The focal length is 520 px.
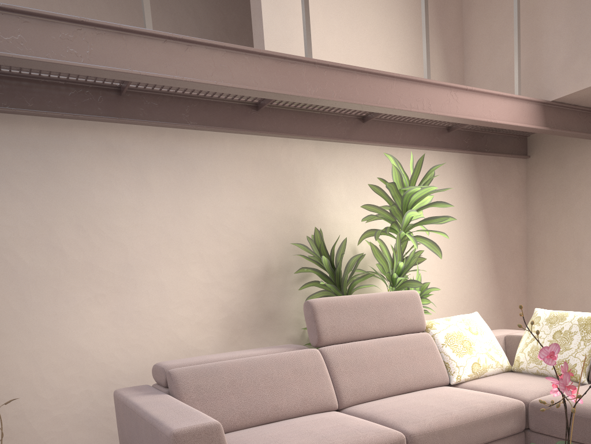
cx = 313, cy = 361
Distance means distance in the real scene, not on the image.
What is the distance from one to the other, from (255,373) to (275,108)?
2035 millimetres

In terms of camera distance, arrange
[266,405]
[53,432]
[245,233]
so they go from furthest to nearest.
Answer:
1. [245,233]
2. [53,432]
3. [266,405]

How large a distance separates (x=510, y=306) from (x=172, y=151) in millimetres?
3332

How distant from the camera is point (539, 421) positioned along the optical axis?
2.58 m

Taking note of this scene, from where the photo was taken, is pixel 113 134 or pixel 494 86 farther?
pixel 494 86

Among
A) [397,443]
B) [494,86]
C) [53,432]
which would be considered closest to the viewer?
[397,443]

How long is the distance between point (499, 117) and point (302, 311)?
6.33ft

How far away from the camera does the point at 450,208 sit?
4.45 meters

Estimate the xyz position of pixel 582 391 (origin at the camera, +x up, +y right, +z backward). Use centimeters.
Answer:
(-15, 136, -265)

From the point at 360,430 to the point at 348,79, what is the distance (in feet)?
6.75

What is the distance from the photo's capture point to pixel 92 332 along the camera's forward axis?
10.1ft

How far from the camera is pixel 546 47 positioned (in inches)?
152

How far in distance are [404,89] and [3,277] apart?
258cm

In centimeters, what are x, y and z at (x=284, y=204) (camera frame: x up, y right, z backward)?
(109, -20, -365)

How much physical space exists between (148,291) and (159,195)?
0.59 metres

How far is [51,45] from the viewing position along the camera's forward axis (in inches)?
88.0

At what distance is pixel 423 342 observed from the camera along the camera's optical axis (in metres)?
3.08

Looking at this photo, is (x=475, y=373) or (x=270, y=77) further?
(x=475, y=373)

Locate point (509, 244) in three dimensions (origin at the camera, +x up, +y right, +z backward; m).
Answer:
(1.09, 1.83, -4.87)

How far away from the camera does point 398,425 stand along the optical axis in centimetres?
233

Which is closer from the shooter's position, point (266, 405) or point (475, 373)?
point (266, 405)

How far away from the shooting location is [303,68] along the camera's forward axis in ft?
9.36

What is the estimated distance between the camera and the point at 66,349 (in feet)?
9.91
